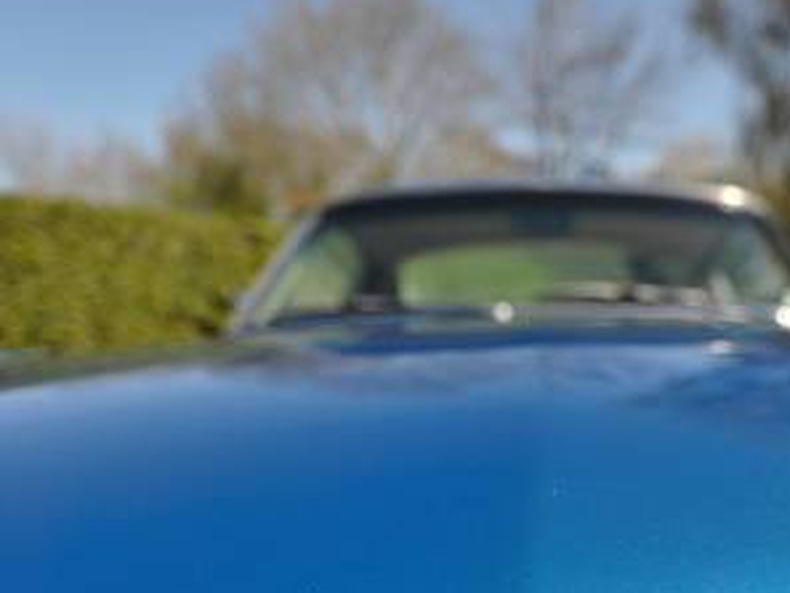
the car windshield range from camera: 4.4 m
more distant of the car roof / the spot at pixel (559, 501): the car roof
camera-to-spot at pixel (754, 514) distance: 2.1 m
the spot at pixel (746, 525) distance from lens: 2.0 m
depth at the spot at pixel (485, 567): 2.0 m
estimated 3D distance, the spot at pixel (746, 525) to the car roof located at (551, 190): 2.5 m
